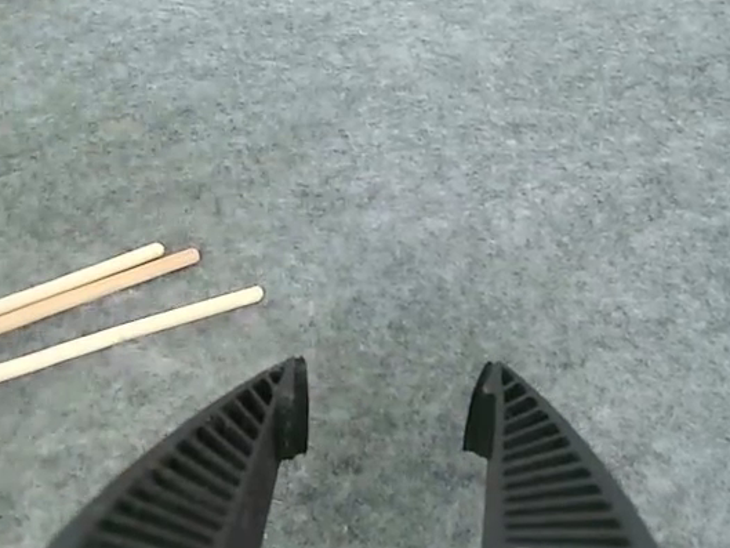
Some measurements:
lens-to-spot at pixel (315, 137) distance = 24.4 centimeters
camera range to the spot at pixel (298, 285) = 20.8 centimeters
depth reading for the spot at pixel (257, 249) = 21.4 centimeters
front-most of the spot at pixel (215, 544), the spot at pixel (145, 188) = The spot at pixel (215, 544)
